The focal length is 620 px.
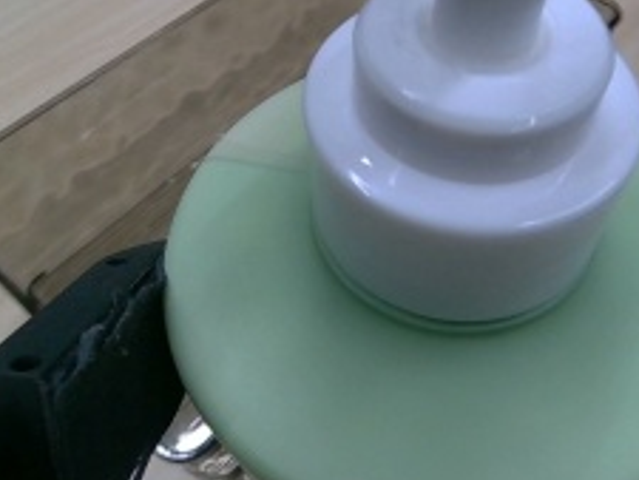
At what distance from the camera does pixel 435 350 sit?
0.073 metres

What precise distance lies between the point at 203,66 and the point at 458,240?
271 mm

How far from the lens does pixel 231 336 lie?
0.257 feet

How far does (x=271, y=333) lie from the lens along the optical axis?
0.077m

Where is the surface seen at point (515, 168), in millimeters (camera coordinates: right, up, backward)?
(19, 7, -58)

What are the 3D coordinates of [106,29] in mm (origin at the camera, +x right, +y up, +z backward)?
(-134, 134, -410)

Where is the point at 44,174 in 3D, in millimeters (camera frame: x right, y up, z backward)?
(-117, 28, -277)

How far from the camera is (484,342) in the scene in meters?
0.073

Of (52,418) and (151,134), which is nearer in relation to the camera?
(52,418)

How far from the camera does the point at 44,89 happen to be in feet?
1.256

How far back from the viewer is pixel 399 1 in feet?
0.208

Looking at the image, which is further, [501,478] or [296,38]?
[296,38]

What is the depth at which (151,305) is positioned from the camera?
8.3 centimetres

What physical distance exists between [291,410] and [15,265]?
0.845ft

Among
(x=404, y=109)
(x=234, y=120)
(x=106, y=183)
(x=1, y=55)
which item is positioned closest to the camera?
(x=404, y=109)

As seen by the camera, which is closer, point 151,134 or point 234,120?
point 151,134

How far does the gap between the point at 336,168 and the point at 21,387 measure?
0.039 metres

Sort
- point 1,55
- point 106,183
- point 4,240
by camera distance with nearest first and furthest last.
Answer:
point 4,240 < point 106,183 < point 1,55

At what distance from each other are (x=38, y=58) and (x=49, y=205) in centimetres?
15.5

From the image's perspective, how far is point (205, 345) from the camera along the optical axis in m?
0.078

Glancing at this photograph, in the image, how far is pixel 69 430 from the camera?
6.7 cm

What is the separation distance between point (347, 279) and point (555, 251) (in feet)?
0.085

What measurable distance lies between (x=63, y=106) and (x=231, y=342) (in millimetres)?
219
